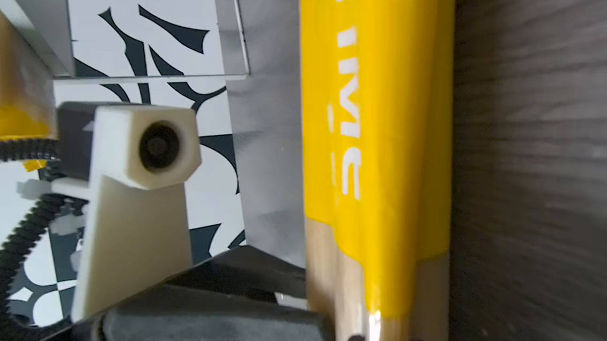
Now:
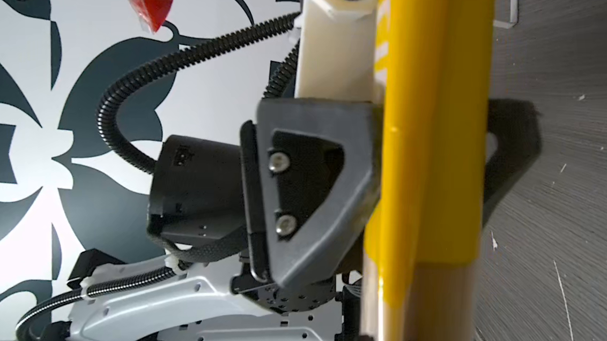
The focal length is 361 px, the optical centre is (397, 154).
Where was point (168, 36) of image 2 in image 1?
out of view
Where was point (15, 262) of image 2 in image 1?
out of view
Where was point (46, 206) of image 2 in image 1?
out of view
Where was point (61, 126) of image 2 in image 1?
out of view
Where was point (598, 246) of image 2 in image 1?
hidden
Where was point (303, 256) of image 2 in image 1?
moved
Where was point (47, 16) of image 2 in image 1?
out of view
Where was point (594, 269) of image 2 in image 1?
hidden
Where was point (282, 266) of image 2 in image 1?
moved
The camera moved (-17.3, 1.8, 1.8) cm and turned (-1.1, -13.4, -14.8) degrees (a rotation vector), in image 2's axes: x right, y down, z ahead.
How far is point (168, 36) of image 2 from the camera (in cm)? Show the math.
In image 1: out of view, so can't triangulate
Depth by eye ≈ 62.6 cm
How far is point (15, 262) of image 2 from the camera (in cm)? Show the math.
In image 1: out of view, so can't triangulate
Depth by eye ≈ 63.3 cm
